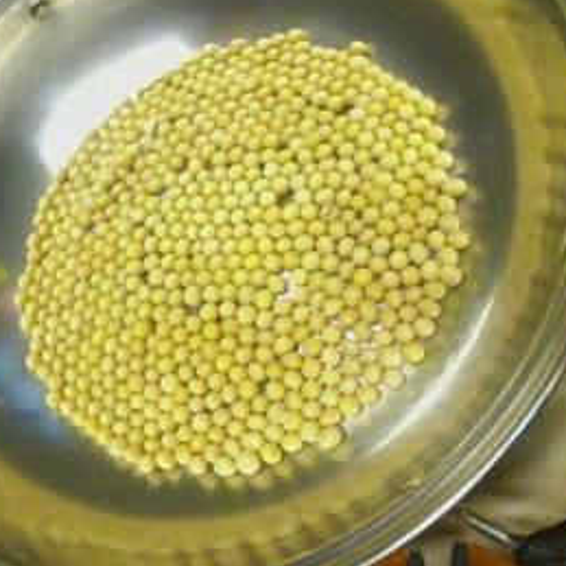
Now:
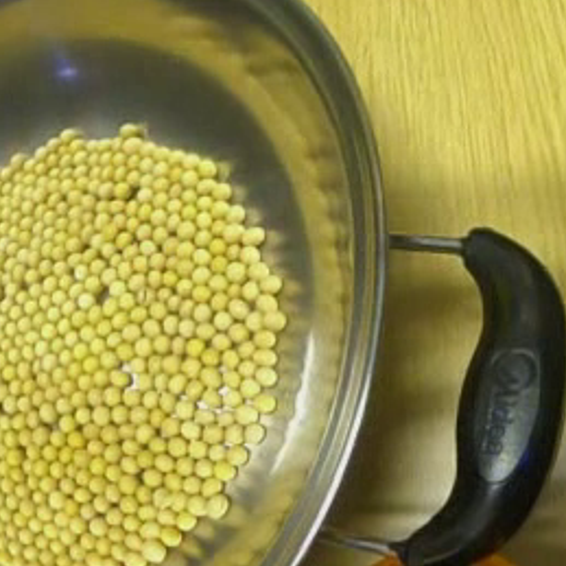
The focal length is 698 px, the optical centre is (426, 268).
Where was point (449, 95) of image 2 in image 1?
out of view
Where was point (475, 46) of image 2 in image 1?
out of view
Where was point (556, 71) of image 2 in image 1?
out of view
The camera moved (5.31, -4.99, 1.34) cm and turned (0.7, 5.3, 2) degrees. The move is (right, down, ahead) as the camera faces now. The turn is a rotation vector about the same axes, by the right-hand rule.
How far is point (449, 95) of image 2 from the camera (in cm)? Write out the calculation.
Same point in image 1: out of view, so can't triangulate
Estimated depth ~ 24.0 cm
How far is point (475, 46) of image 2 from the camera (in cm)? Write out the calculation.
Same point in image 1: out of view, so can't triangulate
Estimated depth ~ 24.8 cm
